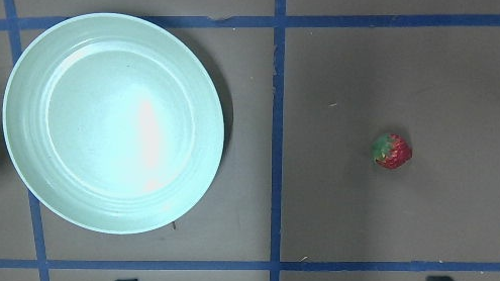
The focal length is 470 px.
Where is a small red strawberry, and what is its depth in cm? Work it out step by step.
Position in the image: (391, 151)
Endpoints: (376, 161), (405, 140)
Apparent span = √((405 - 376)² + (161 - 140)²) = 36 px
Physical span ≈ 3.1 cm
Distance = focal length × physical span / apparent span = 470 × 3.1 / 36 = 40.5 cm
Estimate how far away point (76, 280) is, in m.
0.49
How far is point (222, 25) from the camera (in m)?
0.42
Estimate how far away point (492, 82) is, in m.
0.43
